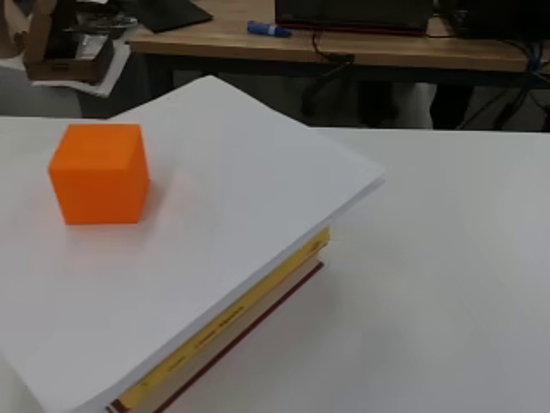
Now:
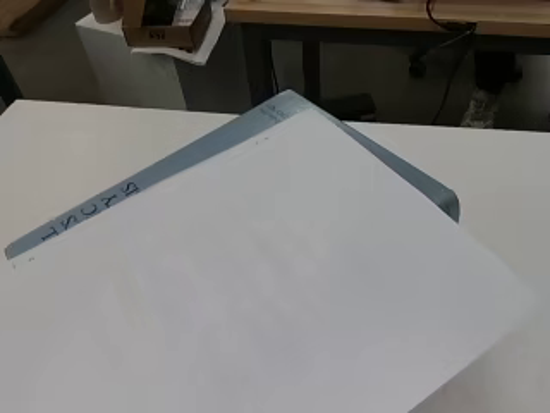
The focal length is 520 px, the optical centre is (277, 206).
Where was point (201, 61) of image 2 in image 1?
[105, 93]
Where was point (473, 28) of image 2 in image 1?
[352, 59]
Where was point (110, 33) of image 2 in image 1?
[12, 68]
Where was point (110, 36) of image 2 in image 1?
[11, 72]
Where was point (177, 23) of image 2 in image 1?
[81, 56]
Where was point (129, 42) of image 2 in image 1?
[31, 75]
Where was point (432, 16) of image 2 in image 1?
[317, 49]
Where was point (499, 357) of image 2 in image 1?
[382, 287]
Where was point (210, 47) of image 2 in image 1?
[113, 80]
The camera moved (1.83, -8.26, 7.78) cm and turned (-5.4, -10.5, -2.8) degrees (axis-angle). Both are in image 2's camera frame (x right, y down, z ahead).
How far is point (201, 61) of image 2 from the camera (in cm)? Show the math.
Match in image 1: (105, 93)
Lens distortion: small
Corrected for the turn = (105, 93) rotated by (5.4, 10.5, 2.8) degrees = (210, 40)
Disparity in y = 40 - 61 = -21 px
Pixels from centre = 40 - 206 = -166 px
Depth = (focal length × move down - pixels from centre × move ahead) / disparity = (520 × (-8.26) - (-166) × 7.78) / (-21) = (-4295.2 - (-1291.48)) / (-21) = -3003.72 / (-21) = 143.0 cm
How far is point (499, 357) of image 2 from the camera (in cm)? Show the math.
Match in image 1: (382, 287)
Lens distortion: small
Corrected for the turn = (382, 287) rotated by (5.4, 10.5, 2.8) degrees = (481, 248)
Disparity in y = 248 - 357 = -109 px
Pixels from centre = 248 - 206 = 42 px
Depth = (focal length × move down - pixels from centre × move ahead) / disparity = (520 × (-8.26) - 42 × 7.78) / (-109) = (-4295.2 - 326.76) / (-109) = -4621.96 / (-109) = 42.4 cm
